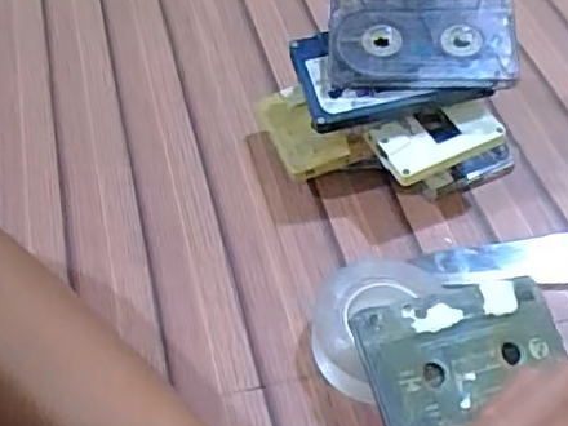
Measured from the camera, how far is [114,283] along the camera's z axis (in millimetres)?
393

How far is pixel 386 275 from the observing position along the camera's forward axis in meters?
0.379

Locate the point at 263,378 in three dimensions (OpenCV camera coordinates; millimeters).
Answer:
(-10, 80, 357)

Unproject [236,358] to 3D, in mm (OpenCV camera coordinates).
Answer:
(-23, 72, 363)

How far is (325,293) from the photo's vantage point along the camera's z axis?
0.372 metres

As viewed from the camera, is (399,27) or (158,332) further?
(399,27)

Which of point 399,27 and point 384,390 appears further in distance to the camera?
point 399,27

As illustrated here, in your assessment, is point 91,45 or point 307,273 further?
point 91,45

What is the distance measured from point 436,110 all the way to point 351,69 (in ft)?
0.170

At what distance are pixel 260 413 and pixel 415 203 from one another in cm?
15.6

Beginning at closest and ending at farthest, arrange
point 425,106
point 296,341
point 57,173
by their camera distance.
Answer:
point 296,341
point 425,106
point 57,173

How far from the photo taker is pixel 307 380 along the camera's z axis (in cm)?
35.8

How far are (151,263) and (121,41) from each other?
19.6 centimetres

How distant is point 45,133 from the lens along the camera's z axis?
47.7 cm

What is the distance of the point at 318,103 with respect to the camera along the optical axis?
1.339ft

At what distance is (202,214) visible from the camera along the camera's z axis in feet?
1.420

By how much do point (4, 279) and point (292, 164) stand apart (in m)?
0.177

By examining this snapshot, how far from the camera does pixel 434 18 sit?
41.8 centimetres

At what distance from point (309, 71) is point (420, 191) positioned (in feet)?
0.305

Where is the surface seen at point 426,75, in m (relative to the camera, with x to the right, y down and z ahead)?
(0.076, -0.073, 0.406)

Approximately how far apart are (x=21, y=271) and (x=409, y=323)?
0.577 feet

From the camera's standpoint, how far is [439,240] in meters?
0.412

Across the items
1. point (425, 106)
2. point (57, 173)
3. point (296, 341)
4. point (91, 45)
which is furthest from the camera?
point (91, 45)
